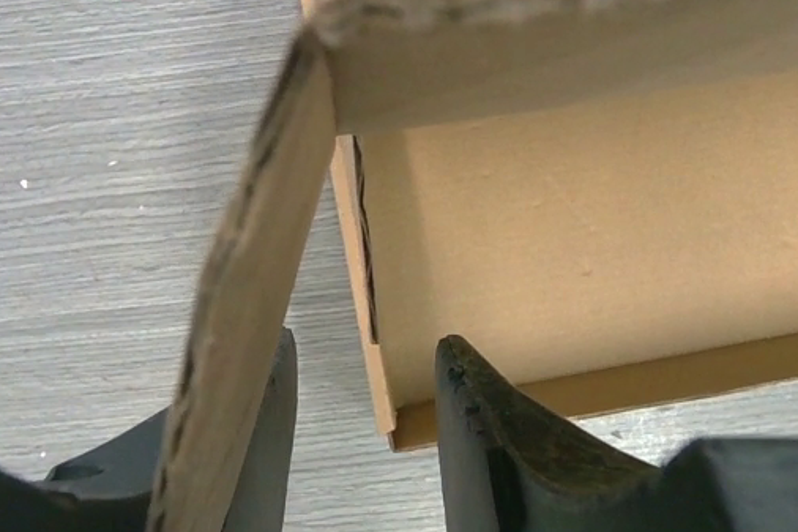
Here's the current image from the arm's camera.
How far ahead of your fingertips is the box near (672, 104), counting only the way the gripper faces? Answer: 14.7 cm forward.
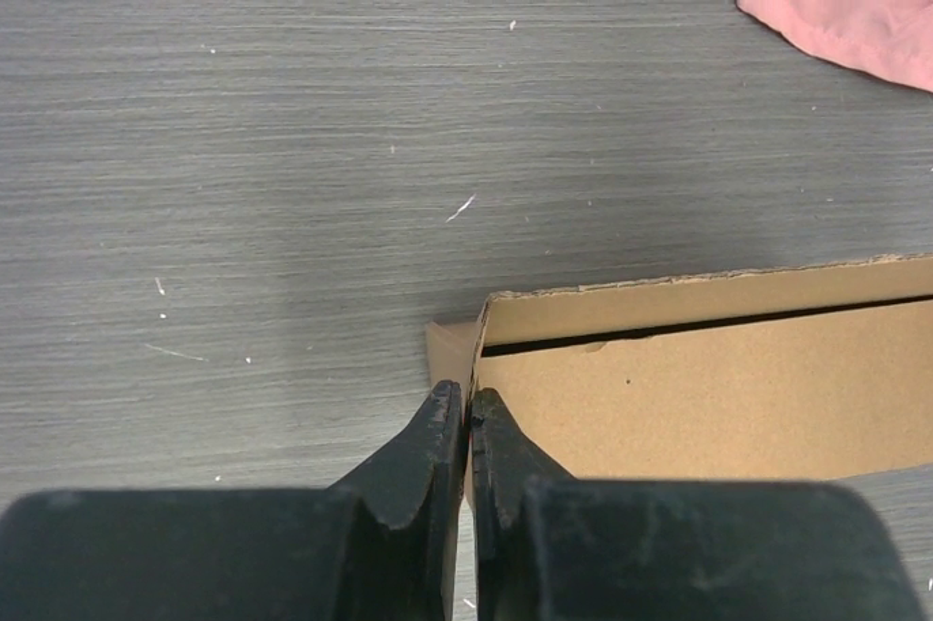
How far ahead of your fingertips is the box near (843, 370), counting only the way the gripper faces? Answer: 3.4 cm forward.
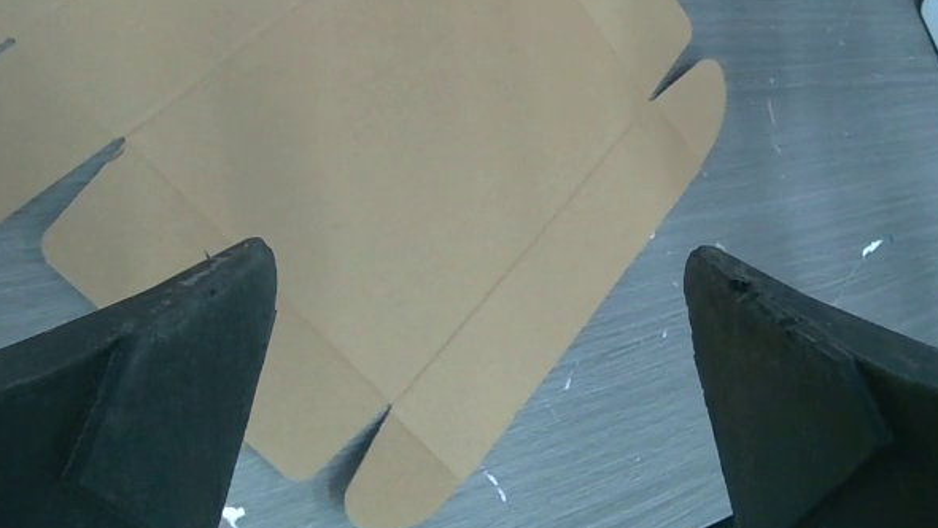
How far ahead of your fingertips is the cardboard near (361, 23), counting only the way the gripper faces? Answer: 21.1 cm forward.
